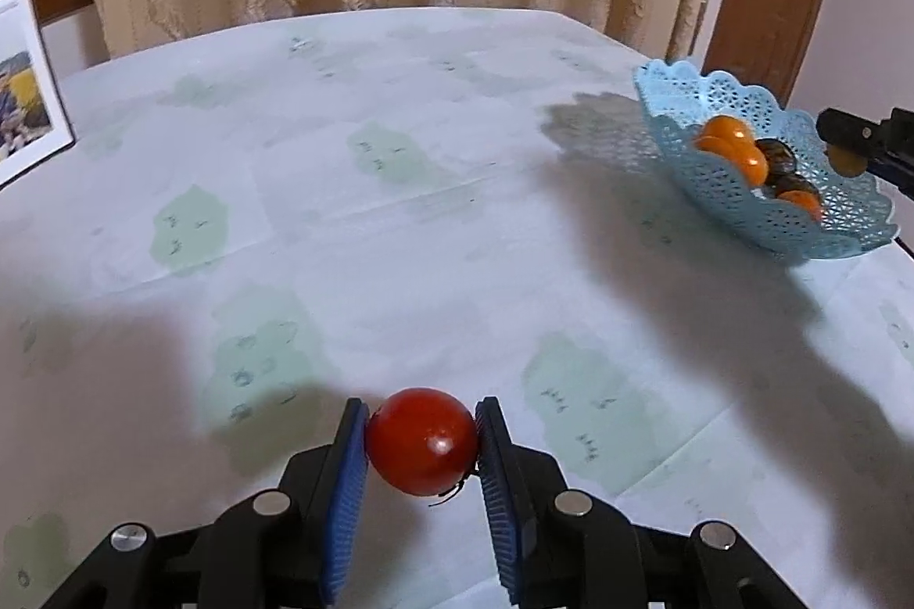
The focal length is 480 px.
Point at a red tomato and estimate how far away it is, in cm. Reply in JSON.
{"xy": [420, 438], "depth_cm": 10.5}
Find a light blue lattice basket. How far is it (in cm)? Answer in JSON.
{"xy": [676, 96], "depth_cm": 31.5}
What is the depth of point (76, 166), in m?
0.269
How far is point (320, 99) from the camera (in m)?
0.328
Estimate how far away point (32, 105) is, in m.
0.253
